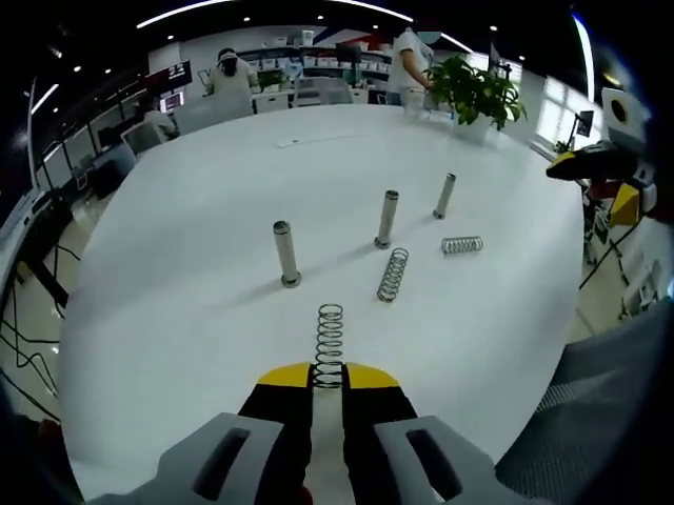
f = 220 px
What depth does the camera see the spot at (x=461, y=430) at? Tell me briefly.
Depth: 100 millimetres.
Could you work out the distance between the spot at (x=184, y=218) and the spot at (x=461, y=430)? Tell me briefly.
Straight line: 375 millimetres.
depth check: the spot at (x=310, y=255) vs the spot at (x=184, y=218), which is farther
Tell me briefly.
the spot at (x=184, y=218)
